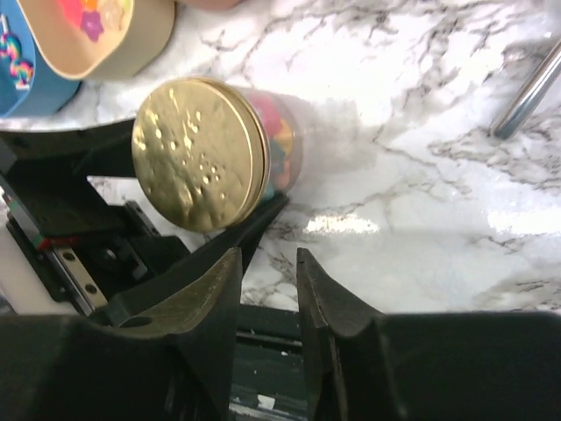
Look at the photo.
[INFO] the jar located at x=281, y=145 camera distance: 199mm
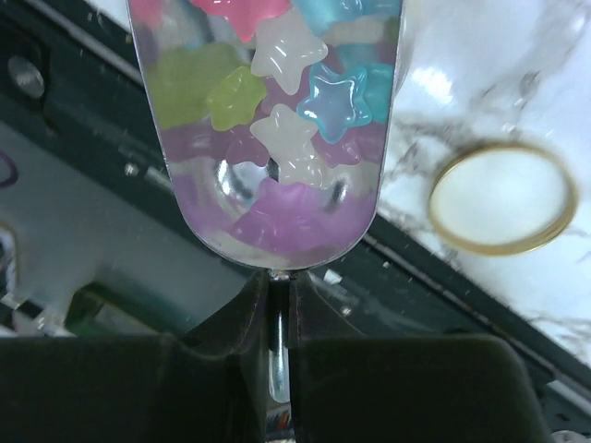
[INFO] the surface at x=23, y=315 camera distance: 598mm
